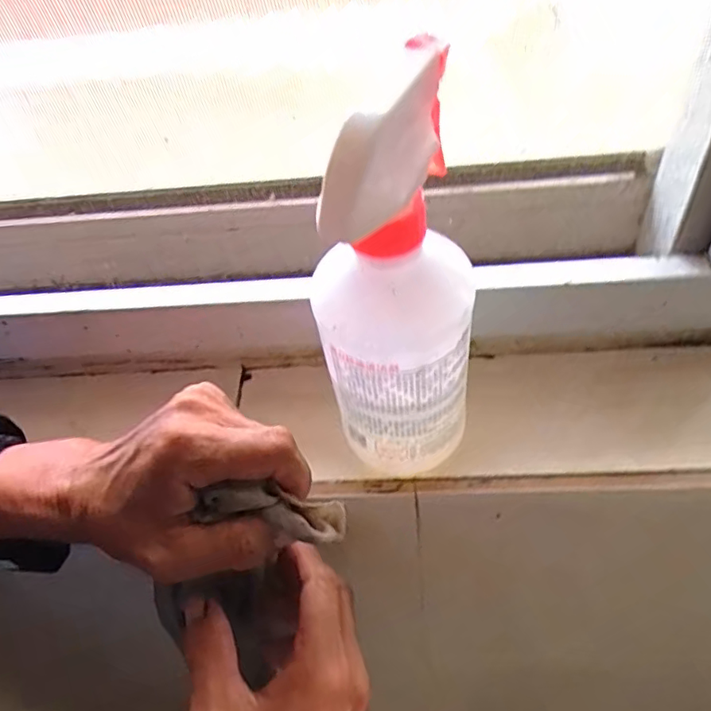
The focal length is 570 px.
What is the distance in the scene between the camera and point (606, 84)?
35.6 centimetres

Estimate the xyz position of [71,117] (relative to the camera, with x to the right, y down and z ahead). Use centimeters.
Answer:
(-14.3, -12.0, 28.9)

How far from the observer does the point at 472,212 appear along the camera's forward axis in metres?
0.384

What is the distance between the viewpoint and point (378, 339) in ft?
0.774

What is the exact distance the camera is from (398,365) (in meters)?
0.242

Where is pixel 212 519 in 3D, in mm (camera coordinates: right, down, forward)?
(-65, 75, 263)

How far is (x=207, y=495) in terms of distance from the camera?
25.8 cm

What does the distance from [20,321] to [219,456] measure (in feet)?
0.654

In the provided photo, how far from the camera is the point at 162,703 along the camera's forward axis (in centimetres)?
121.1

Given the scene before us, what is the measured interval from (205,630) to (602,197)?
0.342 meters

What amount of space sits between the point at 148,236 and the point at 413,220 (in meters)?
0.257

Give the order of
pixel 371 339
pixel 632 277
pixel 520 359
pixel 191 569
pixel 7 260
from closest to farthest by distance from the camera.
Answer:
pixel 371 339 → pixel 191 569 → pixel 632 277 → pixel 520 359 → pixel 7 260

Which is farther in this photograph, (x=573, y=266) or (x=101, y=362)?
(x=101, y=362)

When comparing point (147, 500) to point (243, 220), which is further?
point (243, 220)

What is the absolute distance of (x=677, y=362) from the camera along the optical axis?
35.8 cm

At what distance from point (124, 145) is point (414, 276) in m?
0.224

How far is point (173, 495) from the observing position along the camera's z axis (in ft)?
0.846

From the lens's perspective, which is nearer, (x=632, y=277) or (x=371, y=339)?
(x=371, y=339)

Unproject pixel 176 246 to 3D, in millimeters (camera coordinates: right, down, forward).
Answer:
(-127, -78, 407)

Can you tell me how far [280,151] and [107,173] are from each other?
0.117 meters

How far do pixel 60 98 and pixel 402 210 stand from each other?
17.4 centimetres

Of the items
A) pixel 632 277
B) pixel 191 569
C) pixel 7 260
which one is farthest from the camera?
pixel 7 260

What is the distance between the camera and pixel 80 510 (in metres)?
0.282
